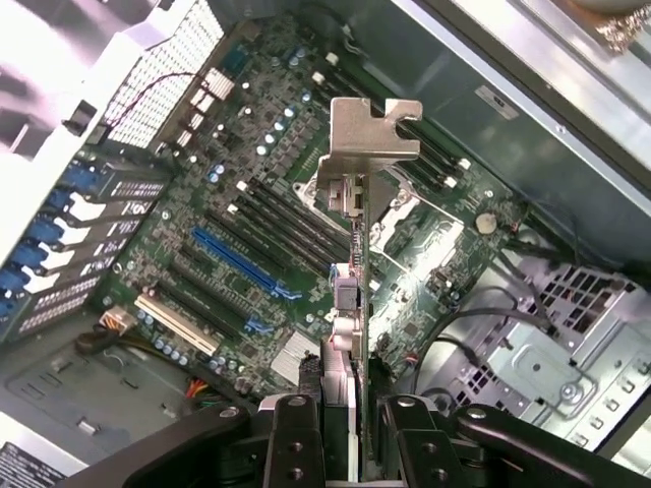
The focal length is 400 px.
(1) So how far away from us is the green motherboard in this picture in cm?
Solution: About 36.6 cm from the camera.
